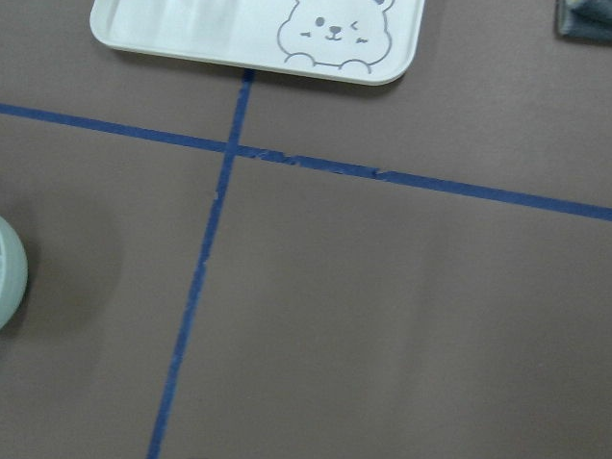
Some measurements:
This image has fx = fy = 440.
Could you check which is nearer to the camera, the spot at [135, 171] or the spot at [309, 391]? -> the spot at [309, 391]
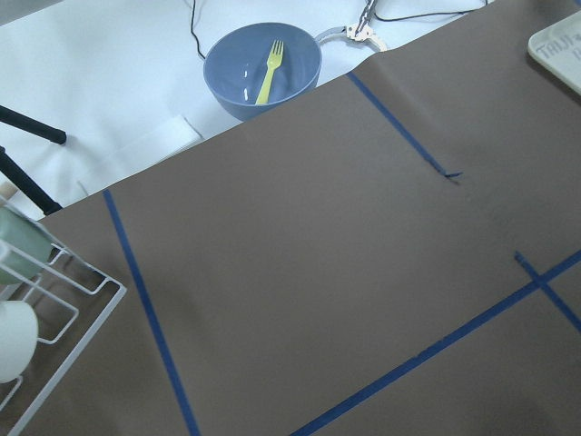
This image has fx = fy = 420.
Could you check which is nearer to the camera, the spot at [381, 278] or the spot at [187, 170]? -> the spot at [381, 278]
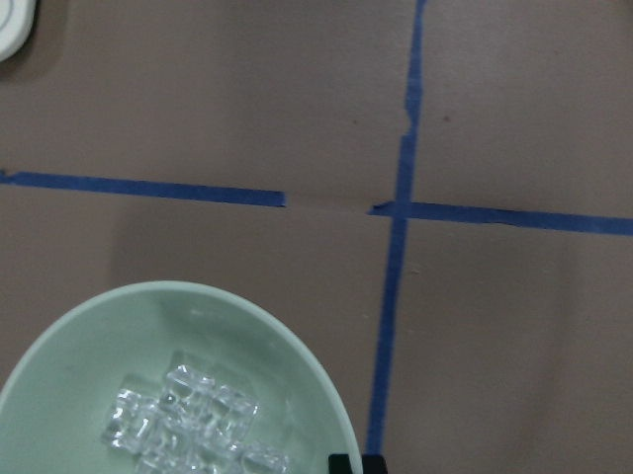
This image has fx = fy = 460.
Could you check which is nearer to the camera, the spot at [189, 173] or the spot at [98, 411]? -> the spot at [98, 411]
